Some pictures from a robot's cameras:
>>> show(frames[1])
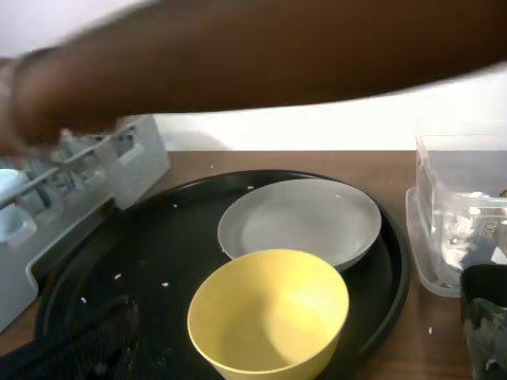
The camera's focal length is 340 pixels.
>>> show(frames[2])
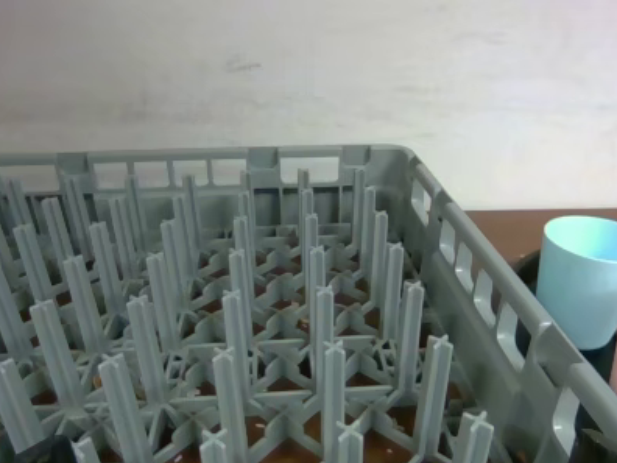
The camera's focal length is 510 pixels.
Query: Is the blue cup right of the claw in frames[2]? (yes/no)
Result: Yes
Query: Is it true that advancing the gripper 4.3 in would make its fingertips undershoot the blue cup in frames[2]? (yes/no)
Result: Yes
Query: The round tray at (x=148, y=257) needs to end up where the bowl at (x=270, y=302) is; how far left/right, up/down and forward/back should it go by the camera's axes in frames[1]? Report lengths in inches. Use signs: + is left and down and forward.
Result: (-5.8, +0.9, -3.4)
